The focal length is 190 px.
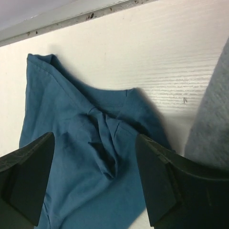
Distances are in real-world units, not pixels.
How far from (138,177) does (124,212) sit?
0.05m

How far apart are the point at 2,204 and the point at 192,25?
17.9cm

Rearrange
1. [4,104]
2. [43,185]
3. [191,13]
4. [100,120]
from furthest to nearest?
[4,104] → [100,120] → [191,13] → [43,185]

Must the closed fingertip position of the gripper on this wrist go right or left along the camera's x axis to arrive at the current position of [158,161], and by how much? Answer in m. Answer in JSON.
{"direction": "right", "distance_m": 0.038}

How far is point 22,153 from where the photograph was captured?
9.3cm

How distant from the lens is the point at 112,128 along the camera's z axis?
0.21 m

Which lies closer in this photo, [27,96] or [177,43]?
[177,43]

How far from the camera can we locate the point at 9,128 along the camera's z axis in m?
0.37

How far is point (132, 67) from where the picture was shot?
19.5 cm

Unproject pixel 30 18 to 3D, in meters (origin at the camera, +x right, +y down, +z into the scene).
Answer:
(-0.135, -0.155, 0.287)

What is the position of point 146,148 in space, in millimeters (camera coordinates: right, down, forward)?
(20, 22, 120)

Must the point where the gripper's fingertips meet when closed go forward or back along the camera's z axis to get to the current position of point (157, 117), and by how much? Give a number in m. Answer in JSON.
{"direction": "forward", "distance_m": 0.038}

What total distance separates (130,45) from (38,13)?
0.578 ft

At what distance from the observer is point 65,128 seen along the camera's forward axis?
0.26 meters

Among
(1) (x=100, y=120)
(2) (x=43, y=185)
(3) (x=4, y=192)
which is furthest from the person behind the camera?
(1) (x=100, y=120)

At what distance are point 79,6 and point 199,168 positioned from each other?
0.755 ft

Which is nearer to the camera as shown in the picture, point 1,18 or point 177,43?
point 177,43

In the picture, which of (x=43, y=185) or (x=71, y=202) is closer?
(x=43, y=185)

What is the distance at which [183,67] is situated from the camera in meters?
0.17

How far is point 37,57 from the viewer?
266 mm

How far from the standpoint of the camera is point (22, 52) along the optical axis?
1.007ft

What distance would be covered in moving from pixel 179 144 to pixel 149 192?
3.15 inches

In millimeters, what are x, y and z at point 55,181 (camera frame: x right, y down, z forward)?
(-87, 100, 268)

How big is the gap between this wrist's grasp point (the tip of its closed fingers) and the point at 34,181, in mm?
61

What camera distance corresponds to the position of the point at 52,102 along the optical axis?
26.3cm

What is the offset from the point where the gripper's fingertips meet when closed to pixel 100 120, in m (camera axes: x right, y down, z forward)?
(0.000, -0.011, 0.069)

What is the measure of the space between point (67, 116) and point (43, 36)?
12.9 cm
